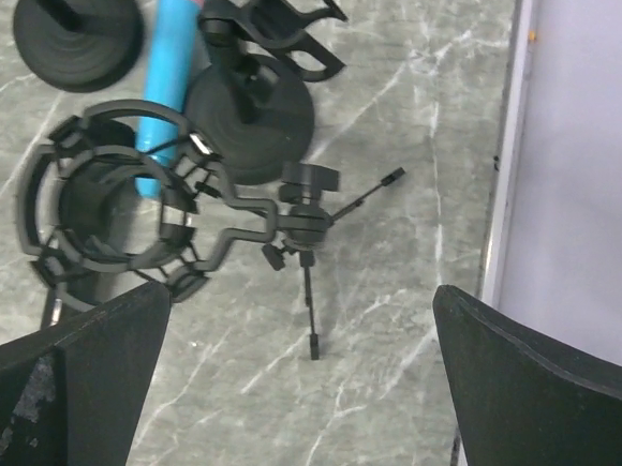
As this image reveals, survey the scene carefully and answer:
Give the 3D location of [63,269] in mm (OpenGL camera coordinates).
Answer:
(-109, -16, -206)

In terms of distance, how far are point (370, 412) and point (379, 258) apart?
136 mm

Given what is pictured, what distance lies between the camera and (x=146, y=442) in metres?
0.402

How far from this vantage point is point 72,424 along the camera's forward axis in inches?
3.67

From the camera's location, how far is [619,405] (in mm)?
57

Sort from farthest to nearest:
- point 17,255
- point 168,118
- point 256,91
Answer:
point 17,255
point 256,91
point 168,118

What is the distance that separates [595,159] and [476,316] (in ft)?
1.079

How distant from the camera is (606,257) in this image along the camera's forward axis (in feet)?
1.171

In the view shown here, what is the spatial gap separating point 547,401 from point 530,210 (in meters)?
0.368

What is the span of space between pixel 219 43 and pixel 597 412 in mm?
229

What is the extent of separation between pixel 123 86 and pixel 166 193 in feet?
0.895

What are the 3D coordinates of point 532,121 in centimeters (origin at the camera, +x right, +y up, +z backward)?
(20.3, 10.2, -42.4)

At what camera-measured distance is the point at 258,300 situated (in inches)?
16.09

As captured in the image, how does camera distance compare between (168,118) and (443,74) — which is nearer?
(168,118)

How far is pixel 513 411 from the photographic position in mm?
89

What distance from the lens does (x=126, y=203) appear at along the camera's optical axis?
409 mm

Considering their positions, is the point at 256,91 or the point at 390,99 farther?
the point at 390,99

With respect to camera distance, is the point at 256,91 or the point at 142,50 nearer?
the point at 256,91

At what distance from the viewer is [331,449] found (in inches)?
15.94

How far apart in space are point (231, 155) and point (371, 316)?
185mm

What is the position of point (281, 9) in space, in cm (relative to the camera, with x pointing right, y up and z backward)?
(-1.5, 11.4, -23.5)

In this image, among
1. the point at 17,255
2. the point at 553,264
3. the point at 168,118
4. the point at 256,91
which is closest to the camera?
the point at 168,118

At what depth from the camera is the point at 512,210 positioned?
418mm
